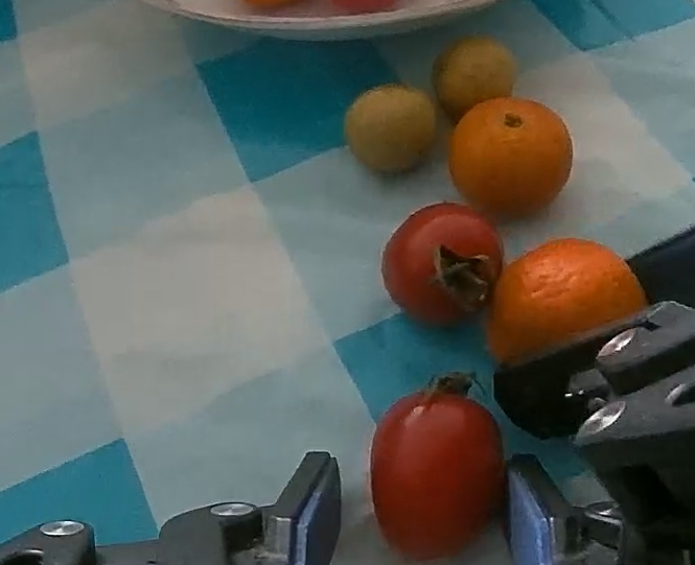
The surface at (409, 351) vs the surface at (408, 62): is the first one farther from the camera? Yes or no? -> No
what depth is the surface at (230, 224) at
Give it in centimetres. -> 21.2 cm
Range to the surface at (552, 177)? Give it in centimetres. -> 19.2 cm
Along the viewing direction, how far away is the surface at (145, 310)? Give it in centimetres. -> 20.0 cm
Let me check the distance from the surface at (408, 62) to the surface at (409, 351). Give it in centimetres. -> 10.1 cm
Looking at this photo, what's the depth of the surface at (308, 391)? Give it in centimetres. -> 18.4 cm
